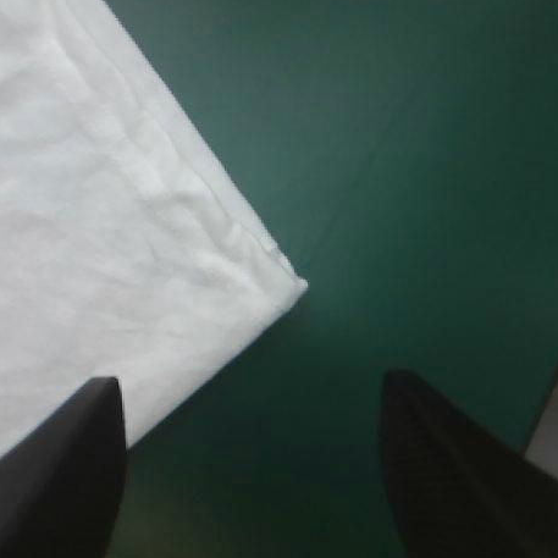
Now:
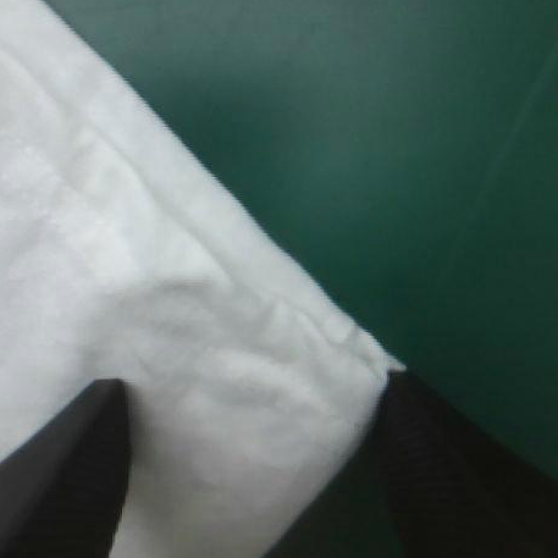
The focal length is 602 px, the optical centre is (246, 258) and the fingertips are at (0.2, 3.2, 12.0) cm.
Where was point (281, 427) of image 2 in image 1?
[227, 301]
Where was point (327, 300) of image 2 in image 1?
[263, 228]
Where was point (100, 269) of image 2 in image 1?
[140, 185]
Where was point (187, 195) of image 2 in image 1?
[194, 154]
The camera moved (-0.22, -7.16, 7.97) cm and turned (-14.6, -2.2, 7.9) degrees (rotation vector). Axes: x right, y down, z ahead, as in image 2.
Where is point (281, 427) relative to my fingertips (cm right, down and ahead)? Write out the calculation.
Same point in image 1: (227, 301)
Lens distortion: small
Without the rotation = (227, 301) rotated by (14.6, 2.2, -7.9) degrees = (246, 147)
Disparity in y = 147 − 427 = -280 px
Pixels from centre = 147 − 258 = -111 px
Depth = (focal length × move down − pixels from centre × move ahead) ÷ disparity = (602 × (-7.16) − (-111) × 7.97) ÷ (-280) = (-4310.32 − (-884.67)) ÷ (-280) = -3425.65 ÷ (-280) = 12.2 cm
Right of the camera = (x − centre x) × depth ÷ focal length = (281 − 246) × 12.2 ÷ 602 = 0.7 cm
Down from the camera = (y − centre y) × depth ÷ focal length = (427 − 258) × 12.2 ÷ 602 = 3.4 cm
From the fingertips = (right, down, depth) − fingertips = (0.7, 3.4, 12.2) − (0.2, 3.2, 12.0) = (0.5, 0.2, 0.2) cm
Would closing now pinch that exact spot? yes
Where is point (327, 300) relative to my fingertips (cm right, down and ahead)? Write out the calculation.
Same point in image 1: (263, 228)
Lens distortion: small
Without the rotation = (263, 228) rotated by (14.6, 2.2, -7.9) degrees = (272, 65)
Disparity in y = 65 − 300 = -235 px
Pixels from centre = 65 − 258 = -193 px
Depth = (focal length × move down − pixels from centre × move ahead) ÷ disparity = (602 × (-7.16) − (-193) × 7.97) ÷ (-235) = (-4310.32 − (-1538.21)) ÷ (-235) = -2772.11 ÷ (-235) = 11.8 cm
Right of the camera = (x − centre x) × depth ÷ focal length = (327 − 246) × 11.8 ÷ 602 = 1.6 cm
Down from the camera = (y − centre y) × depth ÷ focal length = (300 − 258) × 11.8 ÷ 602 = 0.8 cm
From the fingertips = (right, down, depth) − fingertips = (1.6, 0.8, 11.8) − (0.2, 3.2, 12.0) = (1.4, -2.4, -0.2) cm
Would closing now pinch that exact spot? no
